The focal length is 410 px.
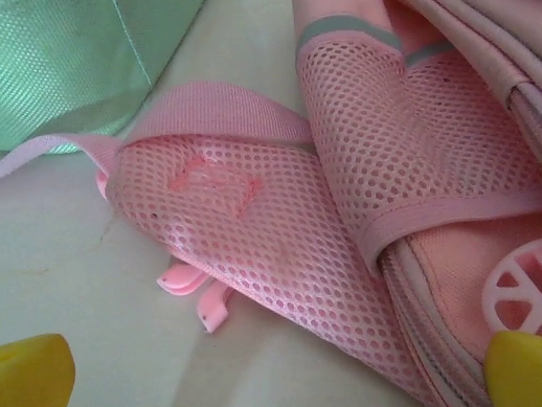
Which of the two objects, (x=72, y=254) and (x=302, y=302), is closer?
(x=302, y=302)

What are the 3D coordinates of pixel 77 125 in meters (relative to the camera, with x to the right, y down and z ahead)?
(-0.087, -0.035, 0.185)

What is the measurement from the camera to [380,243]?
11.9cm

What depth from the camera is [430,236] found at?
0.118m

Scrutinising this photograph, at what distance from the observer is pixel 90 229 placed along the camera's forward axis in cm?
17.1

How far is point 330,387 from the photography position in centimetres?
13.0

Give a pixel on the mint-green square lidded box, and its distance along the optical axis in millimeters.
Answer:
(50,35), 151 millimeters

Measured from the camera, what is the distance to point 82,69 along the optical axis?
6.60 inches

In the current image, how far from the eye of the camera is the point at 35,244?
0.553ft

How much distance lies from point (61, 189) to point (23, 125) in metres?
0.034

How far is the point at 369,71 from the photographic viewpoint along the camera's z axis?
0.507 ft

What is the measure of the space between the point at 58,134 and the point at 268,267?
0.108 m

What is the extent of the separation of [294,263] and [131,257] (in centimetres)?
6.8

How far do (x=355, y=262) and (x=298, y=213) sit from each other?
26mm

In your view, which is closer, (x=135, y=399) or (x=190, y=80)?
(x=135, y=399)

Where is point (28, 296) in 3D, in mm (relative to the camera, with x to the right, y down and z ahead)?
(-92, 35, 155)

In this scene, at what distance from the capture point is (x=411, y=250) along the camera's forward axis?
11.6 centimetres

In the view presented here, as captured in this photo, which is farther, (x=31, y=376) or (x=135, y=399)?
(x=135, y=399)

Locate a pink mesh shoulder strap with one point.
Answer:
(249, 224)
